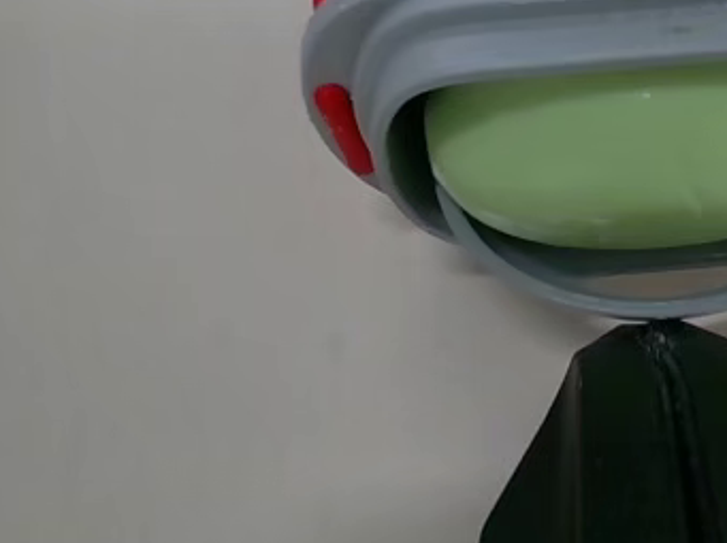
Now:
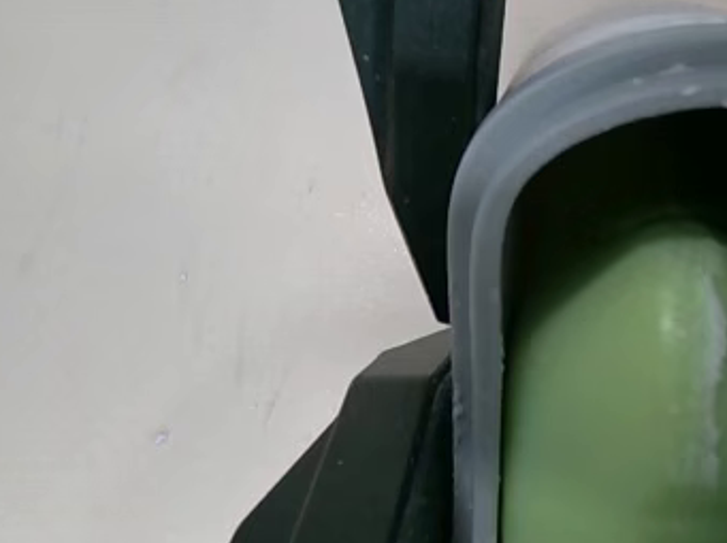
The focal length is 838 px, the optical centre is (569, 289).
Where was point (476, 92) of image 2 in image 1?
moved
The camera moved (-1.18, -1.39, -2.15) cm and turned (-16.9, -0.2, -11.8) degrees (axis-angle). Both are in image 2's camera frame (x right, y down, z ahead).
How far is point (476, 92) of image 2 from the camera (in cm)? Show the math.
Same point in image 1: it moved, so can't triangulate
Estimated depth ≈ 6.1 cm
